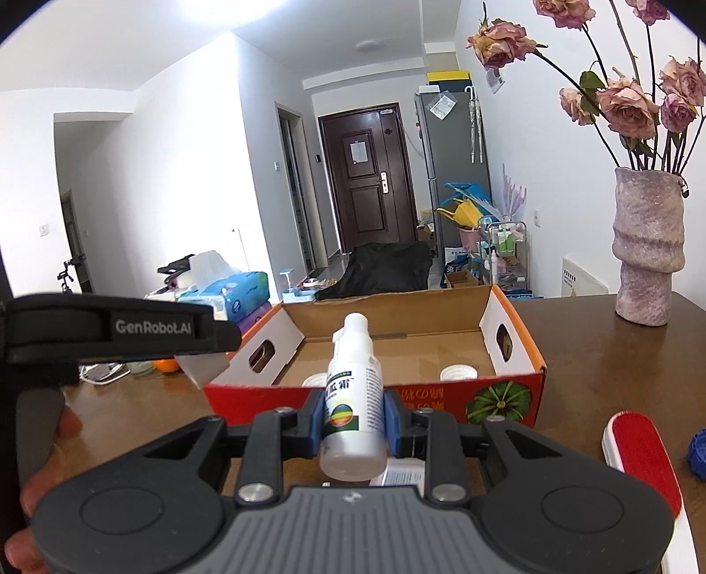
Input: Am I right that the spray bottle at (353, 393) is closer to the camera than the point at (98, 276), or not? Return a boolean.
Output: true
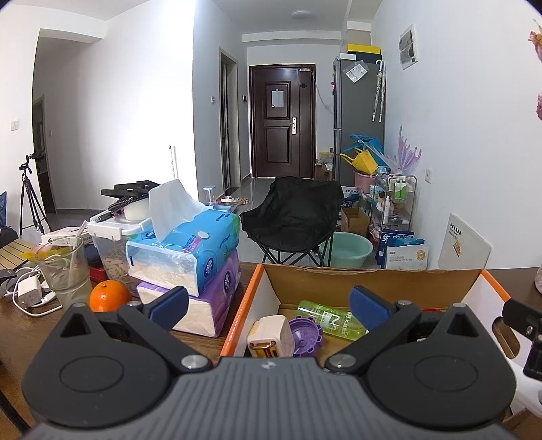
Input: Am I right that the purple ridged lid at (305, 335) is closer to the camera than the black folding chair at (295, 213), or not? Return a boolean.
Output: true
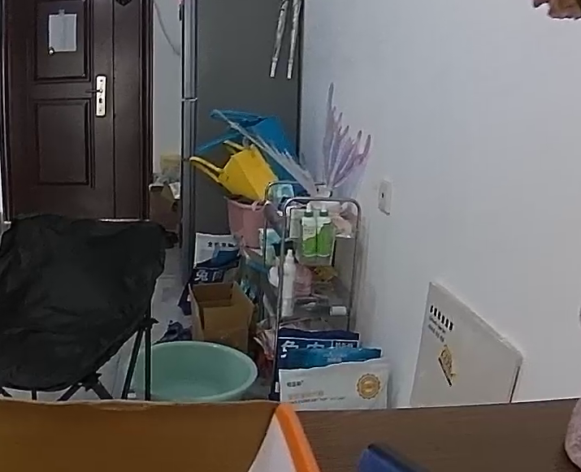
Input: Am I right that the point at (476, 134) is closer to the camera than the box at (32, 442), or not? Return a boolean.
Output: false
